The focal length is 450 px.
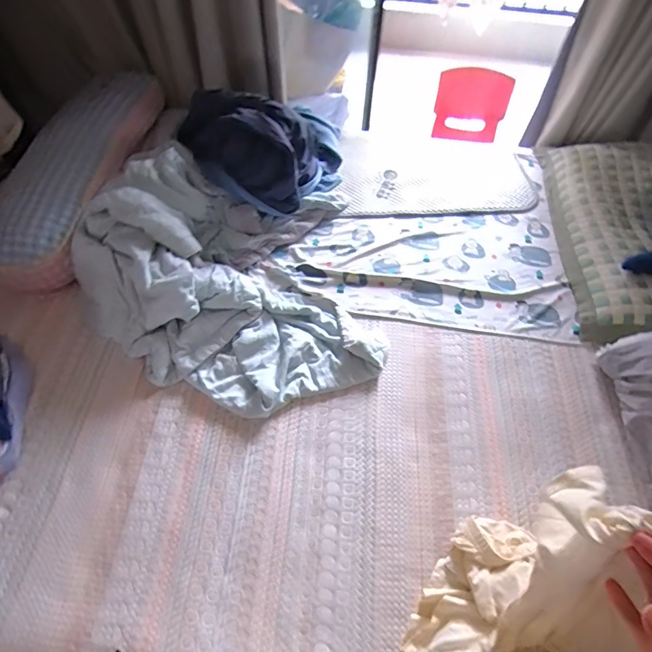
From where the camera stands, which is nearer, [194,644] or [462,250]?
[194,644]

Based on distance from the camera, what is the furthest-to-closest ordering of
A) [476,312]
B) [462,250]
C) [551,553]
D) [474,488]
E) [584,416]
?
[462,250] → [476,312] → [584,416] → [474,488] → [551,553]

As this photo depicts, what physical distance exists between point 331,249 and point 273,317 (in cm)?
28.3

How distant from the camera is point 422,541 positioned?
766mm

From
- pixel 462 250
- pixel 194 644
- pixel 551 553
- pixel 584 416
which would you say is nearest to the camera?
pixel 551 553

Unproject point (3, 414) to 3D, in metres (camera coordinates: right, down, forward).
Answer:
(-0.595, 0.163, 0.822)

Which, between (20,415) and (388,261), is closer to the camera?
(20,415)

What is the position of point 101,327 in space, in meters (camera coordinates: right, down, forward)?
(-0.495, 0.002, 0.983)

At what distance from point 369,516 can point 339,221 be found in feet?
2.529

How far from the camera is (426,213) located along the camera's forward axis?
4.169 feet

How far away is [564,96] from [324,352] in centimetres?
112.2

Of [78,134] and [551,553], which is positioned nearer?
[551,553]

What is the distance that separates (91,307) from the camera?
1.007 m

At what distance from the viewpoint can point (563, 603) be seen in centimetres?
50.8

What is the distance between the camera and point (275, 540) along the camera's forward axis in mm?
766

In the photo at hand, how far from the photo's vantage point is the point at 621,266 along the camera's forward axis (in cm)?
105.1

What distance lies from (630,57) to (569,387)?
3.077 feet

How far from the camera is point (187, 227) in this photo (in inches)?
40.42

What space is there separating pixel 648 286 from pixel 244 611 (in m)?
1.078

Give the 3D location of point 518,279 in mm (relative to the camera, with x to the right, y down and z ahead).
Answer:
(487, -117, 1127)

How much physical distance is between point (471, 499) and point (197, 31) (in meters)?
1.617

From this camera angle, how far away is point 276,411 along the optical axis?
901mm

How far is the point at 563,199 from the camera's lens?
126.4 centimetres
